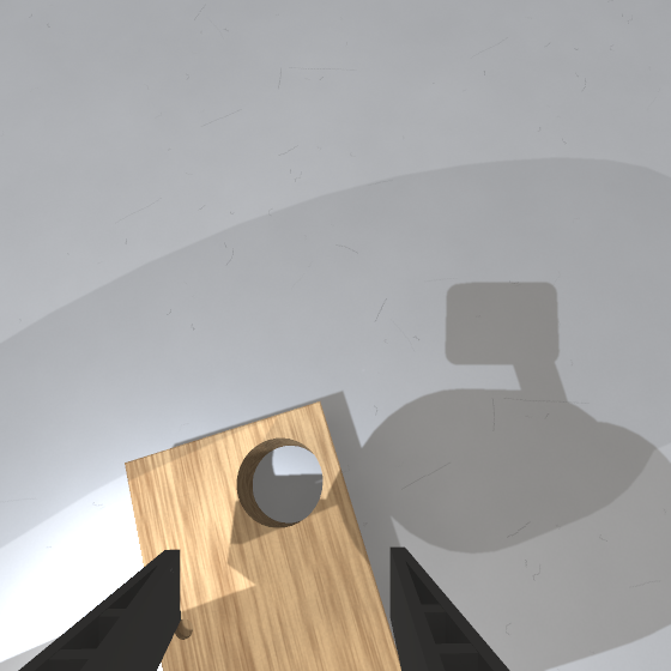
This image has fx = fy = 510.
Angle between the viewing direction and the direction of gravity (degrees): 17°
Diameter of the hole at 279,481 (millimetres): 28 millimetres
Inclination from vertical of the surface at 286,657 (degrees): 90°
